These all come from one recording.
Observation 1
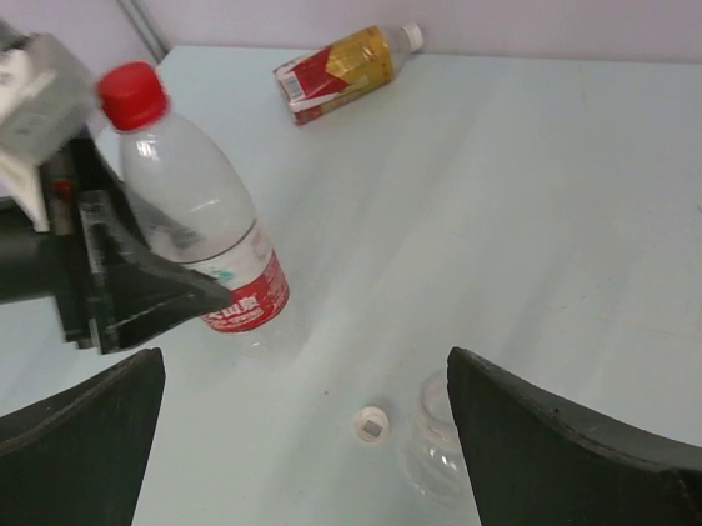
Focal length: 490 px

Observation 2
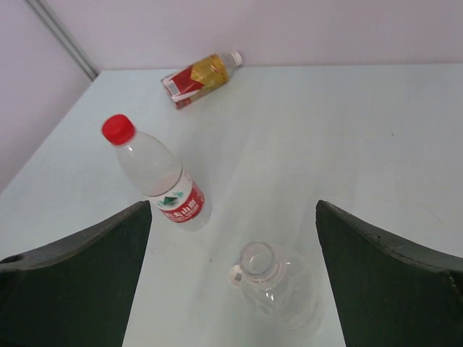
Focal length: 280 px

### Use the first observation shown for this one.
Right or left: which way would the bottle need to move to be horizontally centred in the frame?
Right.

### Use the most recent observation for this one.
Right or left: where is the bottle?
Left.

